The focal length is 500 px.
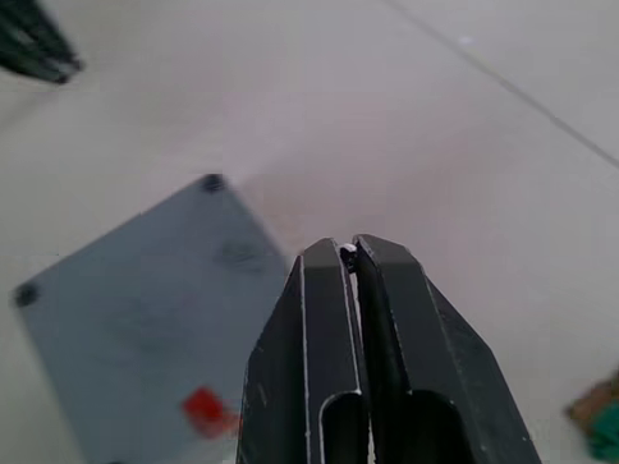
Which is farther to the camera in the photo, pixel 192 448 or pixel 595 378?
pixel 595 378

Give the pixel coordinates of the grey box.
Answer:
(140, 324)

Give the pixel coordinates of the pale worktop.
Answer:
(533,42)

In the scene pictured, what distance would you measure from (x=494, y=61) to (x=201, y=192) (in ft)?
0.61

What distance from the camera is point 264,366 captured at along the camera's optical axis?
0.07 metres

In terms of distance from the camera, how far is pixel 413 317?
68mm

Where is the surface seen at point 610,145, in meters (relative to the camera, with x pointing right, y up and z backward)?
(0.144, 0.042, -0.239)

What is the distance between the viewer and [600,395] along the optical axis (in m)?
0.18

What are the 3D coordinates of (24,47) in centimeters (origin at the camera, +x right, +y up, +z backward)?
(-7.3, 4.7, -12.6)

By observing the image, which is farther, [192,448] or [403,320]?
[192,448]

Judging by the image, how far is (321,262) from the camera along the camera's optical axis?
79 mm

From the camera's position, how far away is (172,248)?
0.521 feet

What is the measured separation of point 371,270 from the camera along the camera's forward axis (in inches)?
3.05

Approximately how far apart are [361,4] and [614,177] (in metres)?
0.17

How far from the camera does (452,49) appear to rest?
27.5 cm

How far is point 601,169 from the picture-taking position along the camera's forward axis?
23.2 centimetres

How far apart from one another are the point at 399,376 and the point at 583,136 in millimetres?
227

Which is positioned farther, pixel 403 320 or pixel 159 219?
pixel 159 219

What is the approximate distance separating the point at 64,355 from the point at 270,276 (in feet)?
0.21
